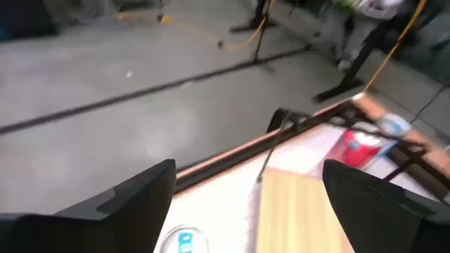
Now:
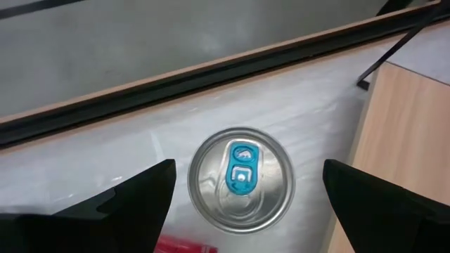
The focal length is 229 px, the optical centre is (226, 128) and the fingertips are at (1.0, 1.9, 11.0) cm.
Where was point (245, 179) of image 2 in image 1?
[187, 251]
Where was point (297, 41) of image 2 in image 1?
[217, 159]
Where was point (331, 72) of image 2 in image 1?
[241, 175]
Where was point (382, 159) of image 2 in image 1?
[273, 233]
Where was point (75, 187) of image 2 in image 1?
out of view
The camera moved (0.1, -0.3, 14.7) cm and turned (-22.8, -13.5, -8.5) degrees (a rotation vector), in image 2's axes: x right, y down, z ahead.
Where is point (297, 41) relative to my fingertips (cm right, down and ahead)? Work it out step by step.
Same point in image 1: (217, 159)
Lens distortion: small, but the parallax is too slight for a reliable depth
Depth by eye ≈ 27.8 cm
Right of the camera ≈ 8.6 cm
Down from the camera ≈ -10.8 cm
Offset = (right, down, depth) − fingertips = (8.6, -10.8, 27.8) − (1.0, 1.9, 11.0) = (7.6, -12.7, 16.8) cm
Would the fingertips close on that exact spot? no
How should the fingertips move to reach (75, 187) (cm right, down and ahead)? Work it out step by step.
Same point in image 1: out of view, so can't triangulate
Depth by eye ≈ 23.2 cm
Right of the camera ≈ -15.6 cm
Down from the camera ≈ 6.1 cm
Offset = (right, down, depth) − fingertips = (-15.6, 6.1, 23.2) − (1.0, 1.9, 11.0) = (-16.6, 4.2, 12.2) cm
Would the fingertips close on that exact spot? no
